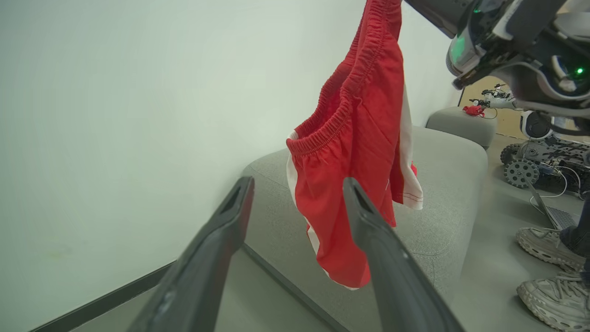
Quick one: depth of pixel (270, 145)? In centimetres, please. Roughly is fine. It's roughly 74 cm from the lens.
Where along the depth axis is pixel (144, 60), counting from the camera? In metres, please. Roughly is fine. Around 0.42 m.
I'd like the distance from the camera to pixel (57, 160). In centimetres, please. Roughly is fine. That's 37 cm.
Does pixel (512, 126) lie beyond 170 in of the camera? No.
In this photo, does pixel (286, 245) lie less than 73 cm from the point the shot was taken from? Yes.
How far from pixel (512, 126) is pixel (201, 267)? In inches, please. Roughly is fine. 115 in
